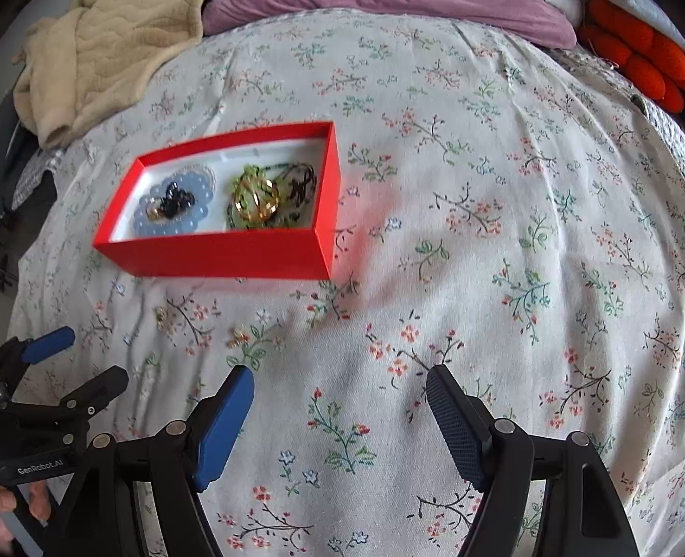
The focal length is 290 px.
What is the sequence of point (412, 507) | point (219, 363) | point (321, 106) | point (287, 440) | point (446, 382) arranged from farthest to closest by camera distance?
point (321, 106), point (219, 363), point (287, 440), point (412, 507), point (446, 382)

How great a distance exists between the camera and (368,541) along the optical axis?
0.350 ft

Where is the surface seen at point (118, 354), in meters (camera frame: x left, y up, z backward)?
(0.181, -0.058, -0.173)

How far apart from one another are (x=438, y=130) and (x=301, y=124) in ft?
0.42

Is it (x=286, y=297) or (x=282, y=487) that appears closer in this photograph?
(x=282, y=487)

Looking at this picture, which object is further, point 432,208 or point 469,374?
point 432,208

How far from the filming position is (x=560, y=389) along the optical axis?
131 millimetres

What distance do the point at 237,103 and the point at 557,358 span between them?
15.42 inches

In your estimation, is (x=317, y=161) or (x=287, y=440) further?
(x=317, y=161)

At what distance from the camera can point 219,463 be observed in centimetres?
6.7

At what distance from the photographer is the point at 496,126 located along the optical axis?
0.718 ft

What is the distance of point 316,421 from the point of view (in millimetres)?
146

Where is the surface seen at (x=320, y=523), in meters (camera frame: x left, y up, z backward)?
(0.013, -0.136, -0.116)

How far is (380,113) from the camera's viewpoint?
238 mm

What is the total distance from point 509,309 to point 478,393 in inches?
2.20

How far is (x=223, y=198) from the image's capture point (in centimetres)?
17.9

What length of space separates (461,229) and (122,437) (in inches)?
11.70

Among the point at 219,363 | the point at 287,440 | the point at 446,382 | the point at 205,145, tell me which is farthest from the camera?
the point at 205,145

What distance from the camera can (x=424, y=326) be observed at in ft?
0.52

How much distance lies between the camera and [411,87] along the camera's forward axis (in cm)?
25.0

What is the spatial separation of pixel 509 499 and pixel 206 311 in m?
0.19

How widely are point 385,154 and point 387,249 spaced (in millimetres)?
92

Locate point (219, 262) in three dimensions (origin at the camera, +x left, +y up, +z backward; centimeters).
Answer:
(7.7, 1.1, -16.8)
